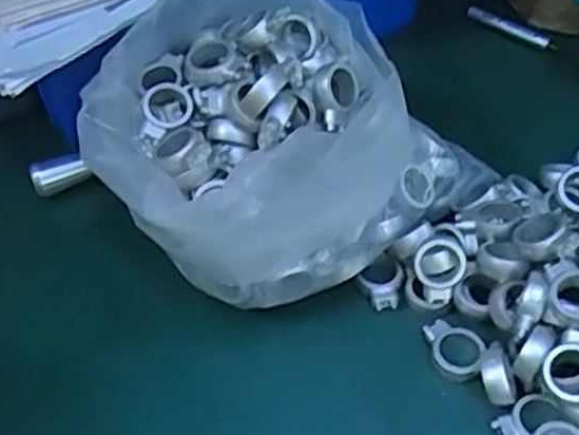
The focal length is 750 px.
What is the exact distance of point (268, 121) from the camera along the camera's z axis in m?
0.349

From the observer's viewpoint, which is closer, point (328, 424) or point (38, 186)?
point (328, 424)

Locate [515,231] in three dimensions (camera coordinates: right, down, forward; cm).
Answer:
(10.9, 0.7, 36.2)

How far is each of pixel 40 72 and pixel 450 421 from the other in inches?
10.78

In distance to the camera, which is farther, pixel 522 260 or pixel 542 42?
pixel 542 42

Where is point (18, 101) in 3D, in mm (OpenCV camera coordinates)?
(-182, -78, 502)

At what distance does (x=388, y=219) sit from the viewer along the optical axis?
392 millimetres

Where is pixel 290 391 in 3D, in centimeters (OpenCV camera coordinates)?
(0.1, 8.6, 37.3)

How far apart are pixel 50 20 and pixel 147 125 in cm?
9.9

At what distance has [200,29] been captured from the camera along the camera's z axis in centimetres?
41.3

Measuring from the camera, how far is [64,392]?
37.0 centimetres

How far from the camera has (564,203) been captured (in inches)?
14.48

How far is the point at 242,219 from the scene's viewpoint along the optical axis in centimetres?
33.5

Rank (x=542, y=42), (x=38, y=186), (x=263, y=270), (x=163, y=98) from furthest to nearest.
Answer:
(x=542, y=42) → (x=38, y=186) → (x=163, y=98) → (x=263, y=270)

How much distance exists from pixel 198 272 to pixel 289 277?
0.044 meters

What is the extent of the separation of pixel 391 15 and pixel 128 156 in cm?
24.5

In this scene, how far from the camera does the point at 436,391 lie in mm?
362

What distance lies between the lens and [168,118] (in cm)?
38.4

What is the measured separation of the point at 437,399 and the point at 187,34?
233mm

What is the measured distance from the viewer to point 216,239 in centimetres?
33.8

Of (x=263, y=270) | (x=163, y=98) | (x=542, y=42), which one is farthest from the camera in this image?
(x=542, y=42)

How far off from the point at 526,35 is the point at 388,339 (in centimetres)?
26.8
